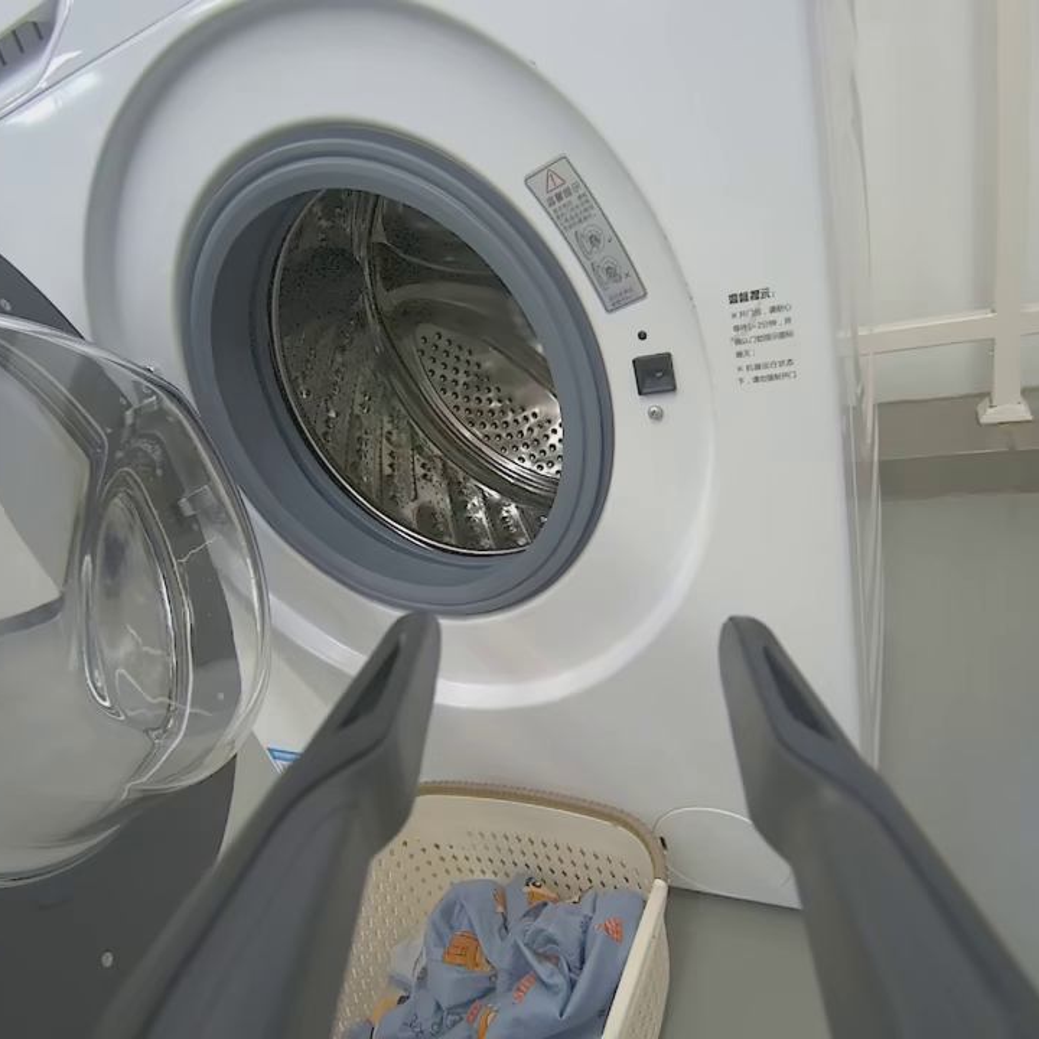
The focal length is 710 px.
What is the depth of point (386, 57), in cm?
34.8
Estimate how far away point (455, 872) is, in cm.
62.7
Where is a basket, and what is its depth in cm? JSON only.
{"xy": [484, 831], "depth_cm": 59.8}
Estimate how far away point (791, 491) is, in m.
0.37
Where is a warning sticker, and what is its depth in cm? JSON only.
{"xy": [554, 182], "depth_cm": 35.1}
